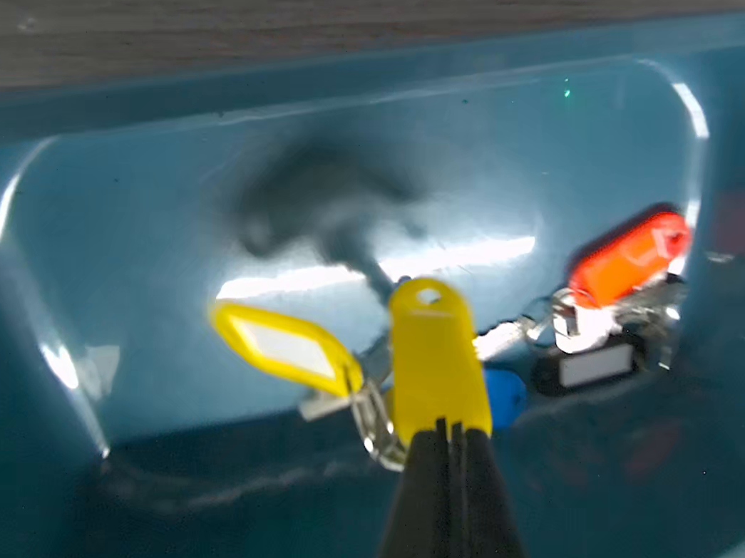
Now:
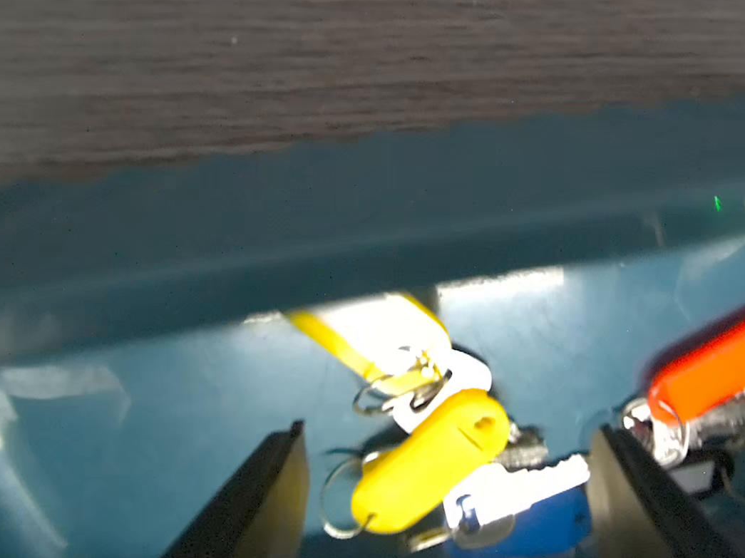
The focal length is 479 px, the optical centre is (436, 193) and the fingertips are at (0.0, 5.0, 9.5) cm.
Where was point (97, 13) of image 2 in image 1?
out of view
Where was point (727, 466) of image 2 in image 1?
[640, 349]
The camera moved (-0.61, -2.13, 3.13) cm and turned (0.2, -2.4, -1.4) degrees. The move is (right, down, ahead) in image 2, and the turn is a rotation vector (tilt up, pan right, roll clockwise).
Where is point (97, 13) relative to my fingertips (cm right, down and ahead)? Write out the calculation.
Same point in image 1: out of view, so can't triangulate
Depth ~ 8.4 cm
Right of the camera ~ -6.0 cm
Down from the camera ~ -3.0 cm
From the fingertips = (right, down, depth) - fingertips = (-6.0, -3.0, 8.4) - (0.0, 5.0, 9.5) = (-6.0, -8.0, -1.1) cm
Between the fingers? no
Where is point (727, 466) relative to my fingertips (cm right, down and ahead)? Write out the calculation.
Same point in image 1: (640, 349)
Lens distortion: small
With the camera's turn undone = (640, 349) rotated by (-0.2, 2.4, 1.4) degrees = (660, 359)
Shift in y = 359 - 466 = -107 px
Pixels from centre = 359 - 193 = 166 px
Depth = (focal length * move down - pixels from centre * move ahead) / shift = (479 * (-2.13) - 166 * 3.13) / (-107) = (-1020.27 - 519.58) / (-107) = -1539.85 / (-107) = 14.4 cm
Right of the camera ~ 8.7 cm
Down from the camera ~ 7.7 cm
From the fingertips = (right, down, depth) - fingertips = (8.7, 7.7, 14.4) - (0.0, 5.0, 9.5) = (8.7, 2.7, 4.9) cm
Between the fingers? no
